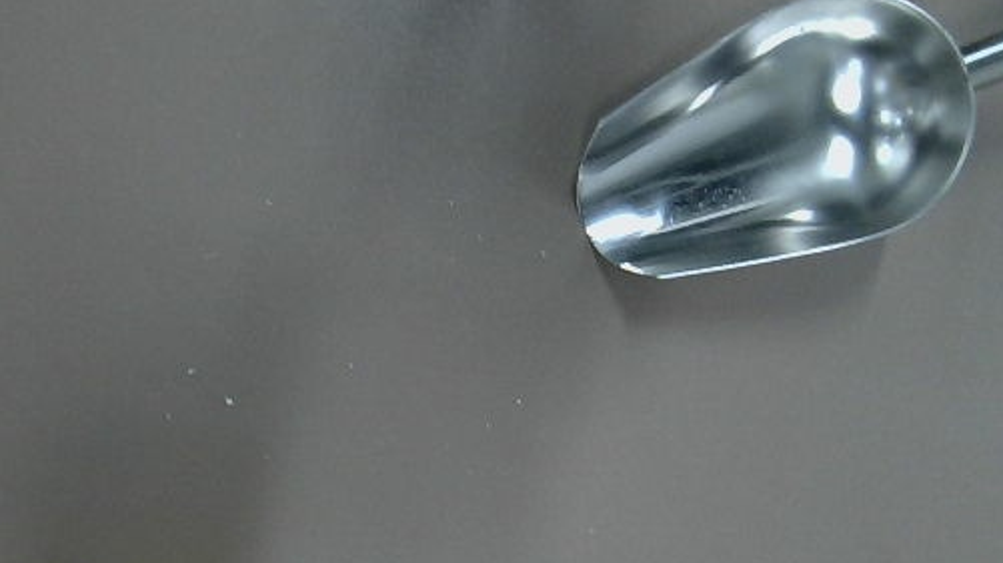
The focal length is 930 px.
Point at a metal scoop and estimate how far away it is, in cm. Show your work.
Position in the image: (779, 137)
Opposite edges: (782, 7), (842, 248)
Size in pixels = √((842 - 782)² + (248 - 7)²) = 248 px
Actual size ≈ 9.9 cm
Depth = focal length · actual size / size in pixels = 930 · 9.9 / 248 = 37.1 cm
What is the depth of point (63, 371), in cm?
37.5
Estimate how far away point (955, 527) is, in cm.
40.0
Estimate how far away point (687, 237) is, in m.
0.378
